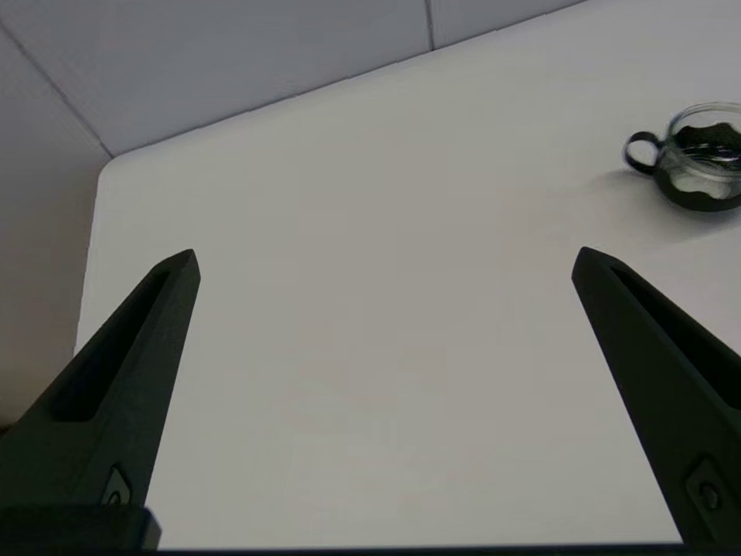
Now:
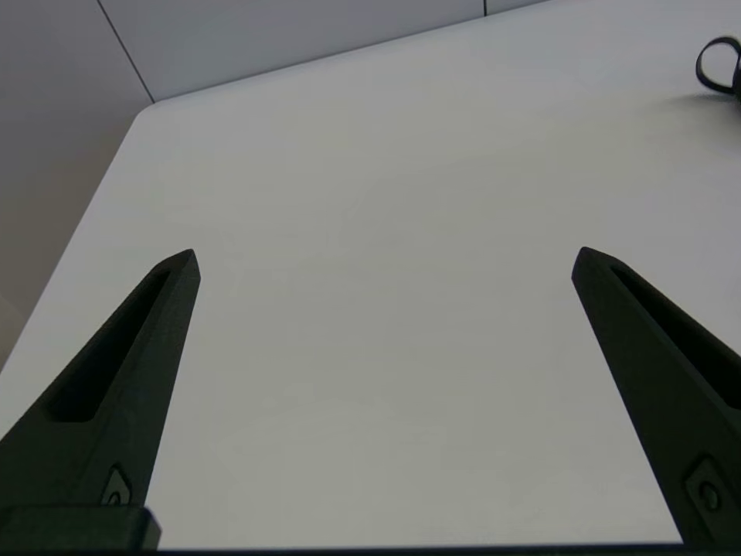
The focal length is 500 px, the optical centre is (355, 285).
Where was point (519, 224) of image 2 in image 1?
[485, 321]
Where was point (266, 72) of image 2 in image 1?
[222, 118]
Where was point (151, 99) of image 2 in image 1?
[109, 154]
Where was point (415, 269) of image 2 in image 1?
[404, 371]
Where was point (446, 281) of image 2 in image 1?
[431, 384]
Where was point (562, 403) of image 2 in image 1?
[531, 498]
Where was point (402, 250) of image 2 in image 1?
[391, 350]
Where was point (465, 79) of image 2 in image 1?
[421, 138]
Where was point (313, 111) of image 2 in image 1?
[281, 176]
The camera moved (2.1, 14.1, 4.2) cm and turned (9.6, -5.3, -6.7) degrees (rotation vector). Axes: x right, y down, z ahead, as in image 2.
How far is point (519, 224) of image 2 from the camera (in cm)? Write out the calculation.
Same point in image 1: (485, 321)
Lens distortion: small
Corrected for the turn = (485, 321) rotated by (-9.6, 5.3, 6.7) degrees = (530, 428)
Disparity in y = 428 − 224 = 204 px
Pixels from centre = 428 − 285 = 143 px
Depth = (focal length × move down − pixels from centre × move ahead) ÷ disparity = (500 × 14.1 − 143 × 4.2) ÷ 204 = (7050 − 600.6) ÷ 204 = 6449.4 ÷ 204 = 31.6 cm
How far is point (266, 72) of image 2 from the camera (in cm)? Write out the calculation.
Same point in image 1: (222, 118)
Lens distortion: small
Corrected for the turn = (222, 118) rotated by (-9.6, 5.3, 6.7) degrees = (289, 198)
Disparity in y = 198 − 72 = 126 px
Pixels from centre = 198 − 285 = -87 px
Depth = (focal length × move down − pixels from centre × move ahead) ÷ disparity = (500 × 14.1 − (-87) × 4.2) ÷ 126 = (7050 − (-365.4)) ÷ 126 = 7415.4 ÷ 126 = 58.9 cm
